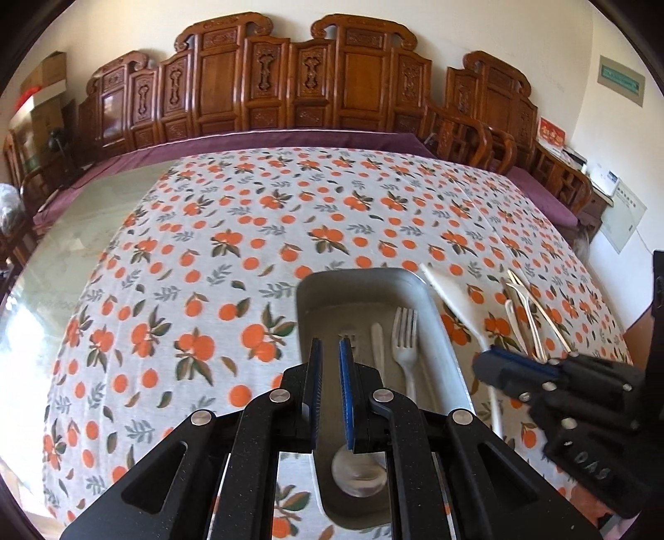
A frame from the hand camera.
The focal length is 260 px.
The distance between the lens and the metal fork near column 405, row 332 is 9.5 inches.
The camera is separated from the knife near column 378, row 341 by 9.6 inches.
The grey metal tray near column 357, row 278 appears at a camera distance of 9.6 inches.
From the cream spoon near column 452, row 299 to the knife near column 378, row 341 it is 4.4 inches.
